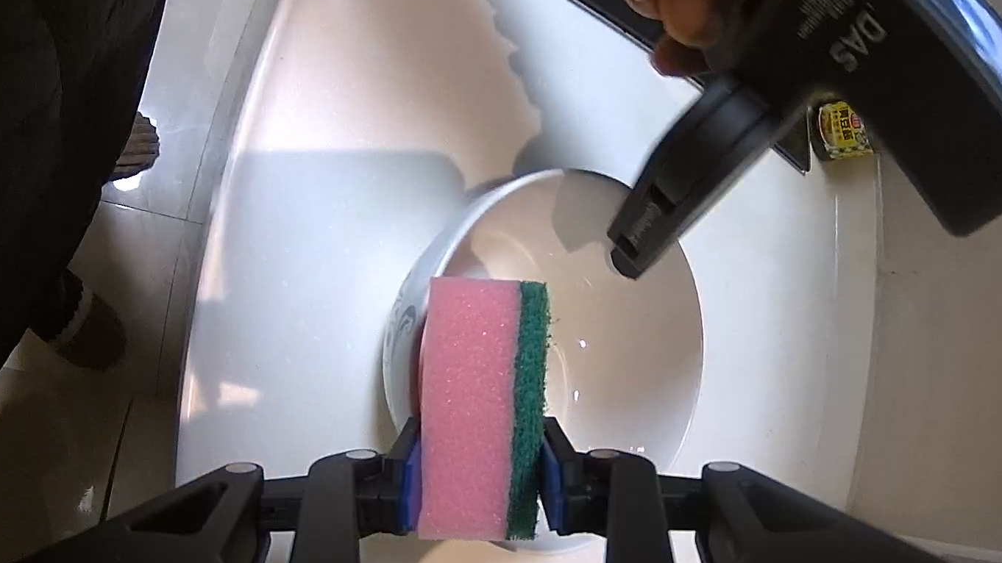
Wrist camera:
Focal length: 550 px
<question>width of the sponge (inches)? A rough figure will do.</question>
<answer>1in</answer>
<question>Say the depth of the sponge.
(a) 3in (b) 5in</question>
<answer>(b)</answer>
